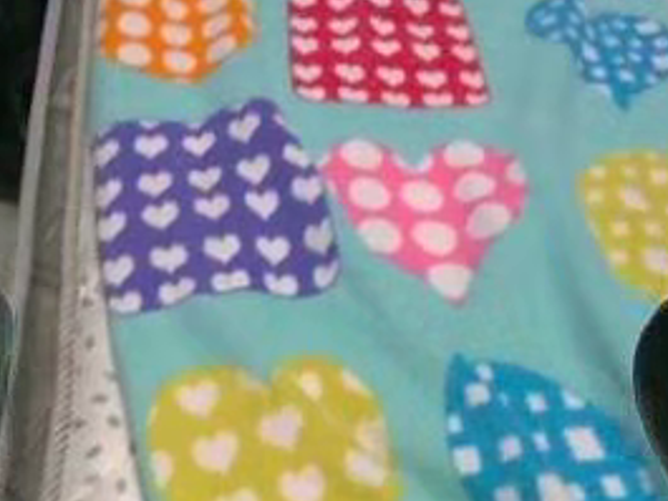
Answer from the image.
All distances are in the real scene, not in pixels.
Measured point to point, the spot at pixel <374, 449> and the spot at pixel <593, 356> are 5.9 inches apart.
The 3D distance between the spot at pixel <268, 31> and the spot at pixel <31, 288> comes to 10.1 inches.
Between the spot at pixel <248, 268> and the spot at pixel <344, 482>, the distance is 5.4 inches.
Of the two, the spot at pixel <268, 31> and the spot at pixel <248, 268>, the farther is the spot at pixel <268, 31>.
Looking through the camera, the spot at pixel <593, 356> is about 22.2 inches away.
